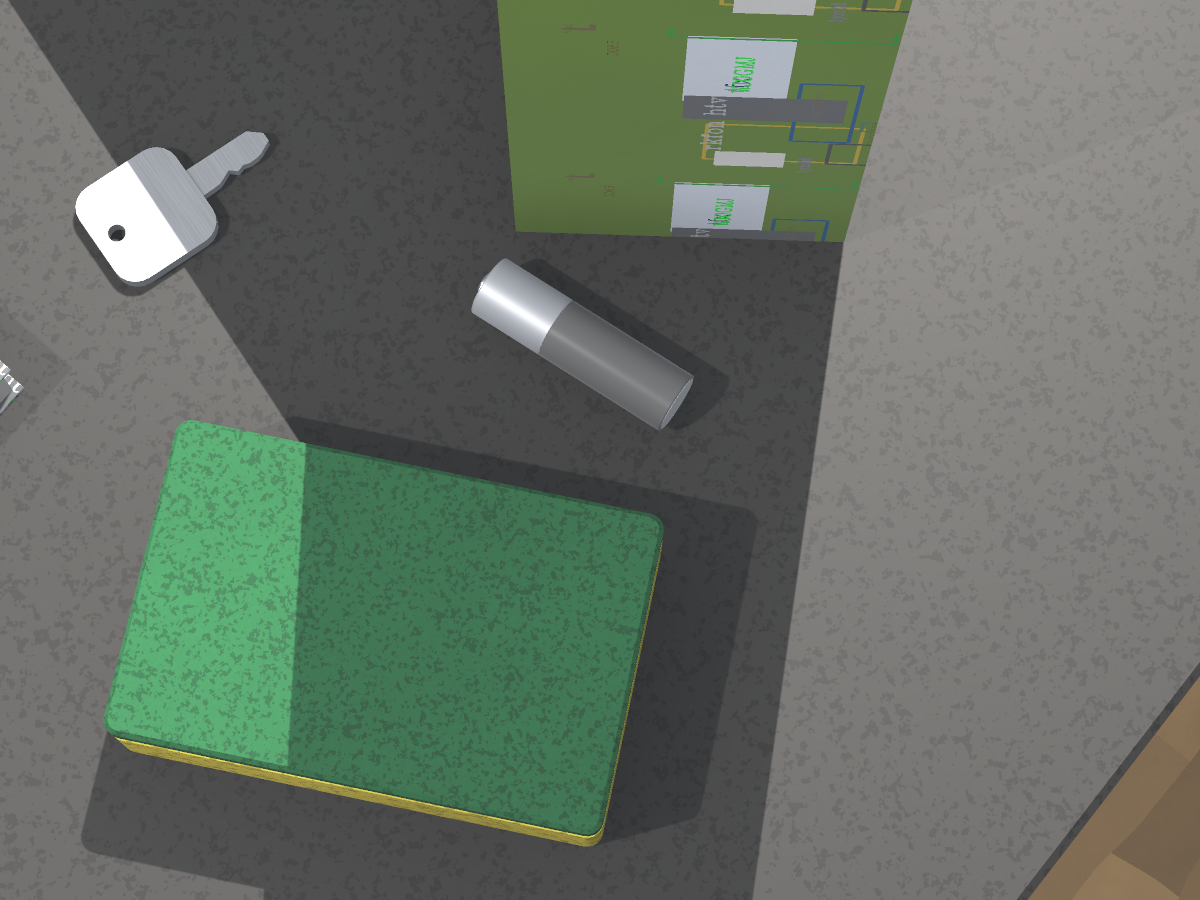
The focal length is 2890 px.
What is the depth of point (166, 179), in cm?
65.2
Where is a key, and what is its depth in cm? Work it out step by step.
Position in the image: (161, 207)
Edges: (99, 248), (266, 138)
Size in the image = sqrt((266 - 99)**2 + (248 - 138)**2) = 200 px
Physical size ~ 4.5 cm
Depth = focal length * physical size / size in the image = 2890 * 4.5 / 200 = 65.0 cm
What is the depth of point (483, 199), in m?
0.655
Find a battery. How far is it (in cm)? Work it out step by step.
Position in the image: (581, 343)
Edges: (481, 281), (679, 405)
Size in the image = sqrt((679 - 481)**2 + (405 - 281)**2) = 234 px
Physical size ~ 5.2 cm
Depth = focal length * physical size / size in the image = 2890 * 5.2 / 234 = 64.2 cm
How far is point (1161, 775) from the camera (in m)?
1.524
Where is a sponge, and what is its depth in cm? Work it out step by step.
Position in the image: (386, 632)
Edges: (138, 580), (633, 683)
Size in the image = sqrt((633 - 138)**2 + (683 - 580)**2) = 506 px
Physical size ~ 10.6 cm
Depth = focal length * physical size / size in the image = 2890 * 10.6 / 506 = 60.5 cm
